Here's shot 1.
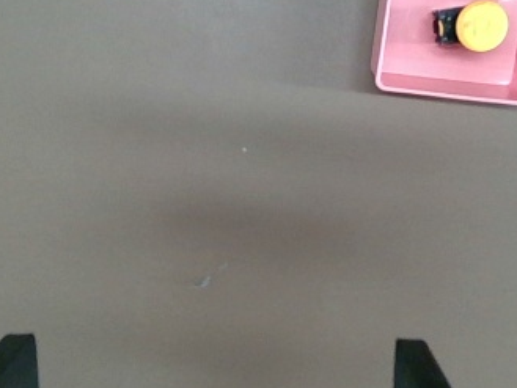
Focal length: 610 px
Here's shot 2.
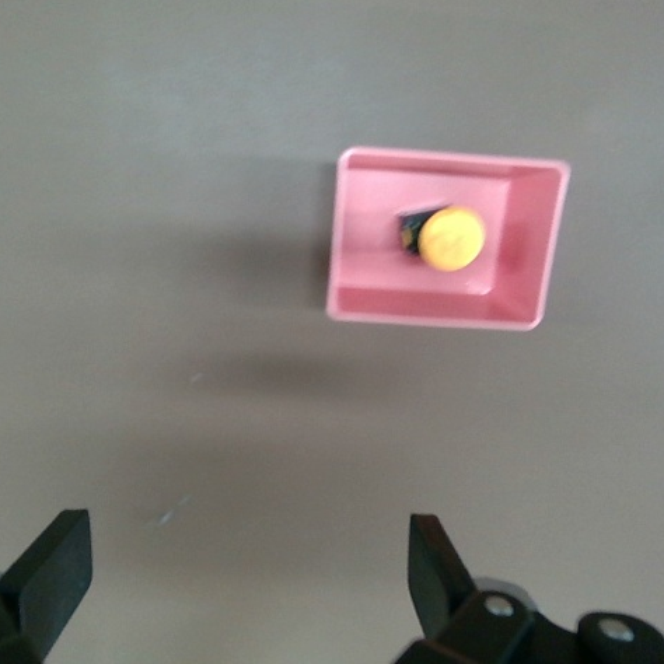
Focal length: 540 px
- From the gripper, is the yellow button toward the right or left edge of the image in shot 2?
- right
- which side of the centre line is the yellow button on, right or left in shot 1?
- right
